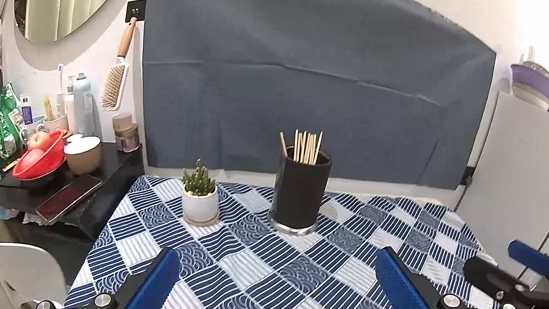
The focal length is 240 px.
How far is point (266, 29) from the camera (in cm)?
52.0
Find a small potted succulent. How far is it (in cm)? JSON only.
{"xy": [201, 206], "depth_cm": 46.5}
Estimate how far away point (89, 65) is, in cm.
48.3
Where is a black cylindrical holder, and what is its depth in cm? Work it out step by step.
Pixel: (300, 184)
Opposite edges: (274, 186), (323, 194)
Apparent size = sqrt((323 - 274)^2 + (194 - 186)^2) = 50 px
True size ≈ 10.1 cm
Distance = focal length * true size / apparent size = 240 * 10.1 / 50 = 48.5 cm
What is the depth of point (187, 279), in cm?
36.7
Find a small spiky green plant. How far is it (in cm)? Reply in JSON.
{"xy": [198, 184], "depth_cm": 46.4}
